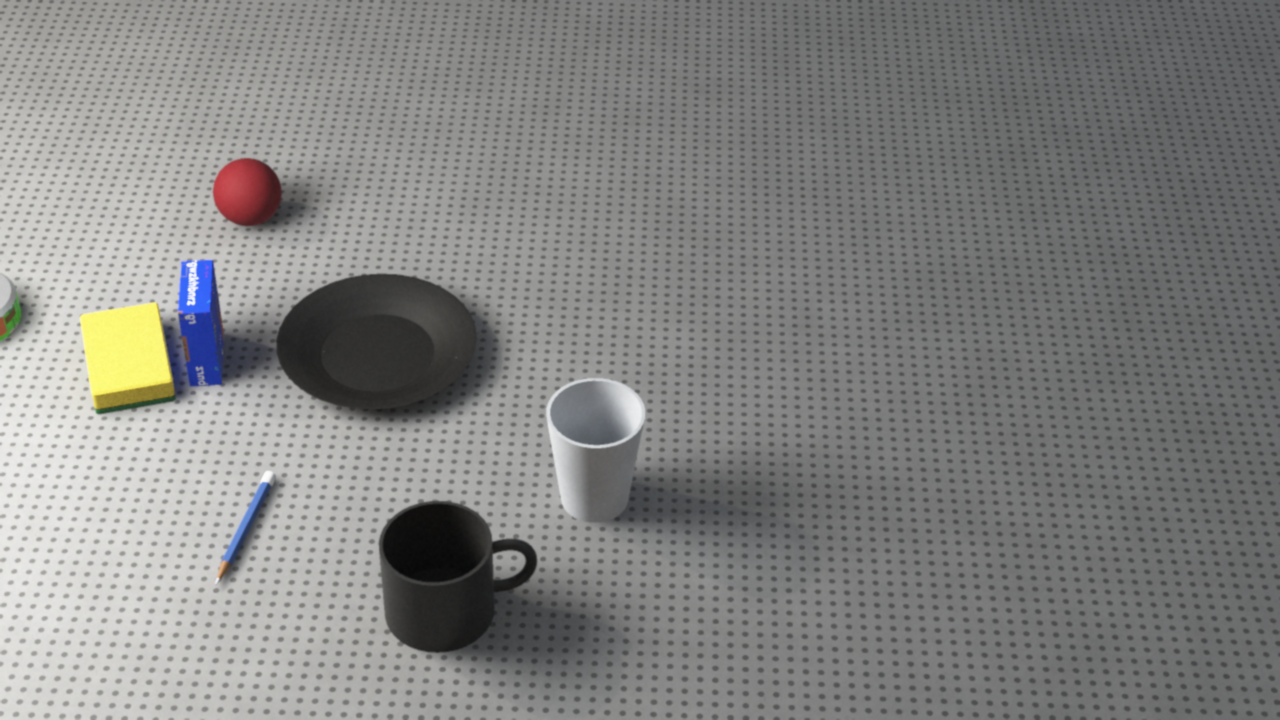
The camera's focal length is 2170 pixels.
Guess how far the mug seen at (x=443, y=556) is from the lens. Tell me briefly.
The camera sees the mug seen at (x=443, y=556) at a depth of 1.81 meters.
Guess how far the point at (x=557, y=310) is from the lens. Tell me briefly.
The camera sees the point at (x=557, y=310) at a depth of 2.06 meters.
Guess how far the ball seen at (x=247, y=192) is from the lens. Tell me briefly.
The camera sees the ball seen at (x=247, y=192) at a depth of 2.09 meters.
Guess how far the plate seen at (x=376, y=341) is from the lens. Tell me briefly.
The camera sees the plate seen at (x=376, y=341) at a depth of 2.02 meters.
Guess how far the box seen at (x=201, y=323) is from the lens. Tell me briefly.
The camera sees the box seen at (x=201, y=323) at a depth of 1.92 meters.
